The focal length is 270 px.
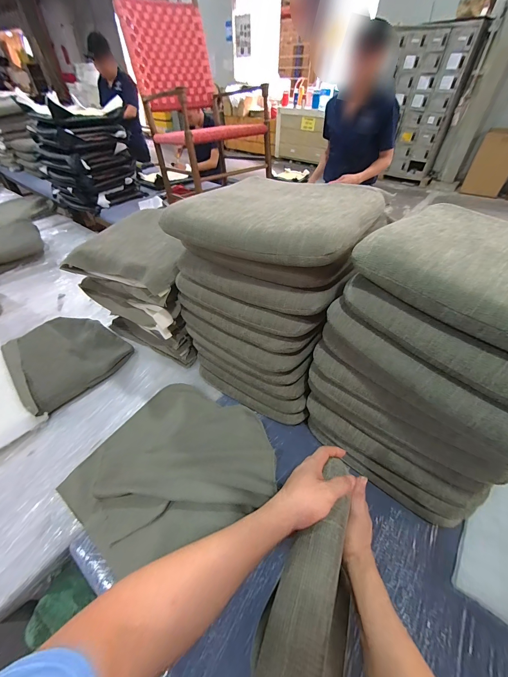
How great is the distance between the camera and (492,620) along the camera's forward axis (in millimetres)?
566

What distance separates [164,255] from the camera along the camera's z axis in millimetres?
848

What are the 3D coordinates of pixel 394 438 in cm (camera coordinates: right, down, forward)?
(31.2, 22.1, 60.2)

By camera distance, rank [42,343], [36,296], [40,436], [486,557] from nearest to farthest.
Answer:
[486,557] < [40,436] < [42,343] < [36,296]

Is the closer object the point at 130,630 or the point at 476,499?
the point at 130,630

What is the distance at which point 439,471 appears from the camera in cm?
58.7

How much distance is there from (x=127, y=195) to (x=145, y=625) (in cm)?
234.0

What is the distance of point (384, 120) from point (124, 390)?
5.863 ft

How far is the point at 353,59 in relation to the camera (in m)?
1.29

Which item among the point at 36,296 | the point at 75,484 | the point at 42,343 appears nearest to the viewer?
the point at 75,484

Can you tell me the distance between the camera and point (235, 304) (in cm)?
66.9

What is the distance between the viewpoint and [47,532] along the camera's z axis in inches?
27.28

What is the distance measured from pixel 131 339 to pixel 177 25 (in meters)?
1.65

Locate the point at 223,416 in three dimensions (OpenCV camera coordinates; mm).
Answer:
(-104, 264, 919)

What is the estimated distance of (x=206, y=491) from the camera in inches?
29.71

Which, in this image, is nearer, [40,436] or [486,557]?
[486,557]

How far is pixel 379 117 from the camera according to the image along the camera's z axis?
1391mm

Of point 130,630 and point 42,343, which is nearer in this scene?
point 130,630

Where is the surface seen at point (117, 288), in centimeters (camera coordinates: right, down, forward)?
(-46.6, -17.1, 93.0)

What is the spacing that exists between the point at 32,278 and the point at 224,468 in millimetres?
1583

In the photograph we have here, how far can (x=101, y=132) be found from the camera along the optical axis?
5.535ft

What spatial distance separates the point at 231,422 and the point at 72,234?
72.51 inches

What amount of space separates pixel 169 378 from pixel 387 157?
1.65 metres
